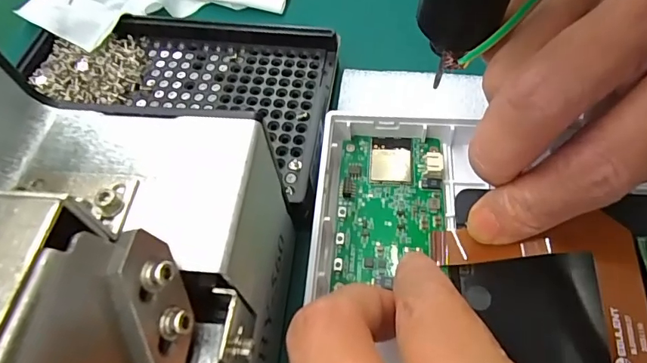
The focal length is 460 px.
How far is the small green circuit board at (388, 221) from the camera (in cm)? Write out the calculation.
Edge pixels: (388, 136), (388, 287)
Physical size: about 5.6 cm
Apparent size = 287 - 136 = 151 px
Depth = focal length * physical size / apparent size = 460 * 5.6 / 151 = 17.1 cm
